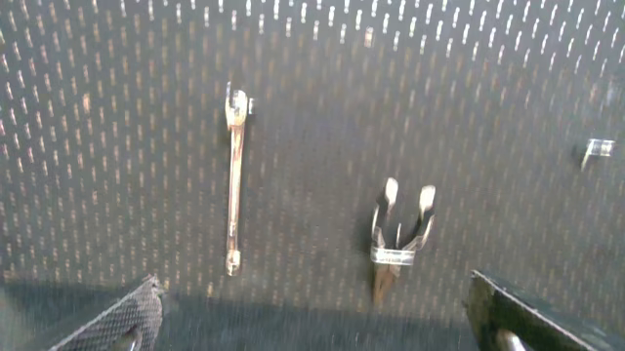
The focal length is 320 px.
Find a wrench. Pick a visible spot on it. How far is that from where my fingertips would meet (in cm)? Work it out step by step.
Where the fingertips would meet: pixel (306, 293), depth ≈ 9.6 cm
Wrench: pixel (237, 108), depth ≈ 32.1 cm
Ahead = object depth - fingertip depth = 32.1 - 9.6 = 22.5 cm
Right of the fingertips ≈ -6.9 cm
Down from the fingertips ≈ -10.4 cm
Distance = √(ahead² + right² + down²) = √(22.5² + (-6.9)² + (-10.4)²) = 25.7 cm
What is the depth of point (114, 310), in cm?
7.9
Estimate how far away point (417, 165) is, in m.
0.342
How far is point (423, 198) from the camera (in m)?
0.354
